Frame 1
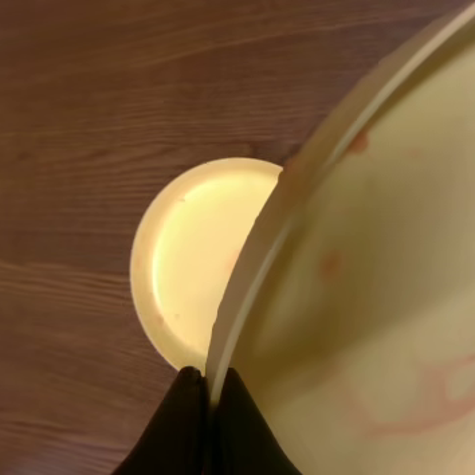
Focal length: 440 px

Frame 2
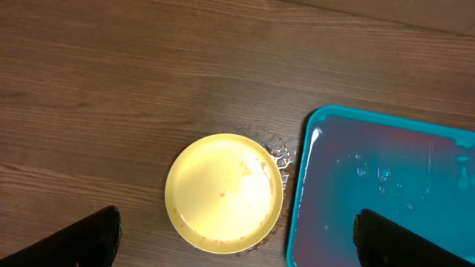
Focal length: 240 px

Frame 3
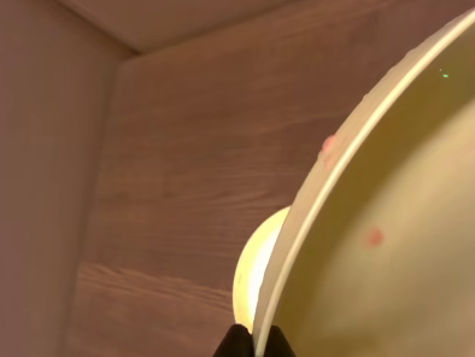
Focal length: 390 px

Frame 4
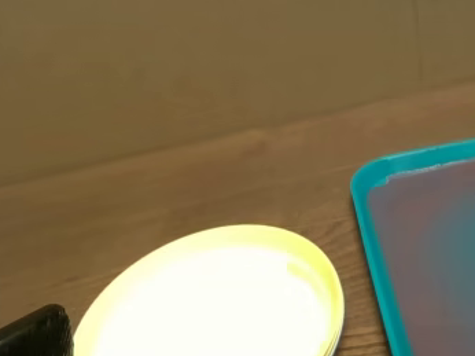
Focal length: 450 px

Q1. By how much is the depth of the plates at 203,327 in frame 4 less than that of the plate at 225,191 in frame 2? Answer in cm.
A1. 8.3 cm

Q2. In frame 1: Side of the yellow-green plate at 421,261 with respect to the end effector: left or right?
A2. right

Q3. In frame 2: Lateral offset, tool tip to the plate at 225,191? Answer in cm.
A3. 2.3 cm left

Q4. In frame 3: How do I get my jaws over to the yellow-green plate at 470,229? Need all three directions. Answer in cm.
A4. 6.3 cm right; 1.6 cm up; 2.9 cm forward

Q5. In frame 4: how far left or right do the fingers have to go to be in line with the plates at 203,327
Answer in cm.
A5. 6.1 cm left

